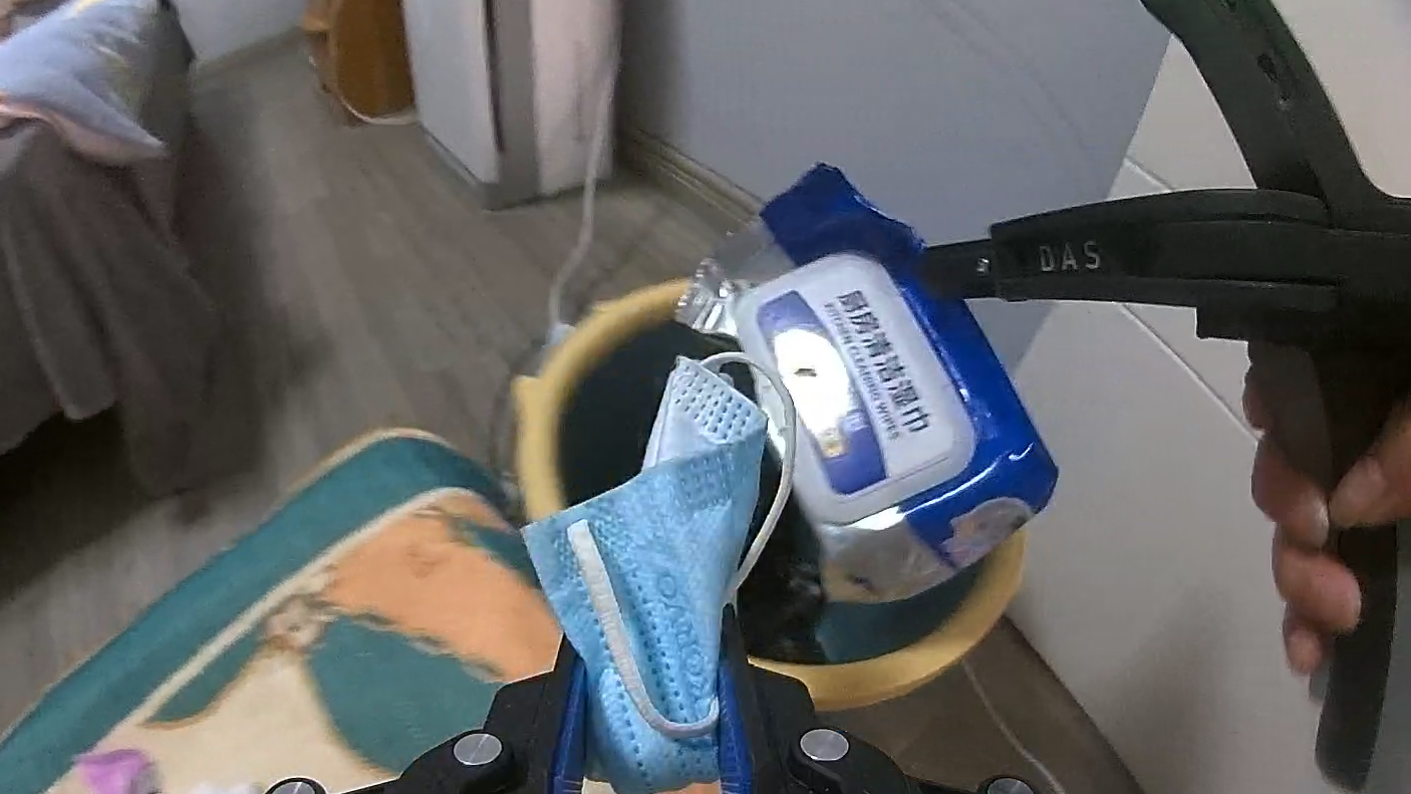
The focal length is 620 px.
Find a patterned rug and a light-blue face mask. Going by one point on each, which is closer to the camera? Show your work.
Patterned rug: at (361, 628), depth ~ 24.9 cm
Light-blue face mask: at (640, 569), depth ~ 10.4 cm
Depths: 10.4 < 24.9
Answer: light-blue face mask
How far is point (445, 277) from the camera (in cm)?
78.3
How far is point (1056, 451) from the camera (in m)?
0.403
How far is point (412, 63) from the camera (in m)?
0.901
